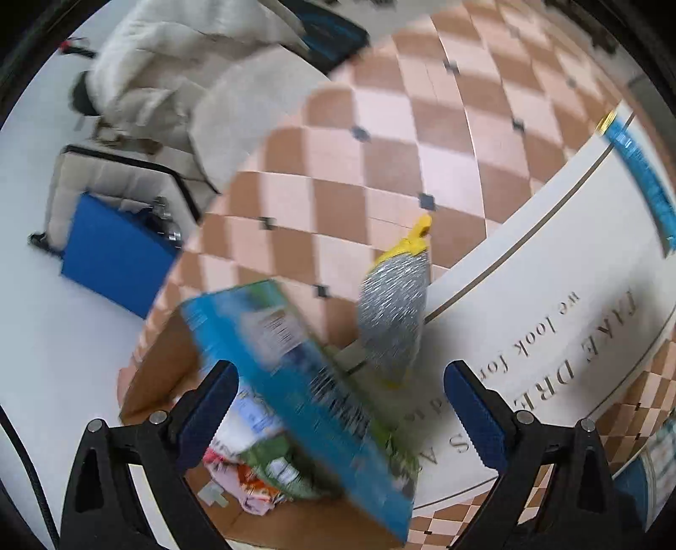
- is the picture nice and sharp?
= no, it looks a bit blurry, especially around the box.
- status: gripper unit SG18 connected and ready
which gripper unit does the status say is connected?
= the status says gripper unit SG18 is connected.
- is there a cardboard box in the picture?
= yes, there is
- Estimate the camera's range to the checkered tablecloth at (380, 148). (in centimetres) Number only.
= 18.8
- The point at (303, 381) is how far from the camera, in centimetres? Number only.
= 18.6
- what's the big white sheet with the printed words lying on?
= it's lying on the brown and pink checked surface.
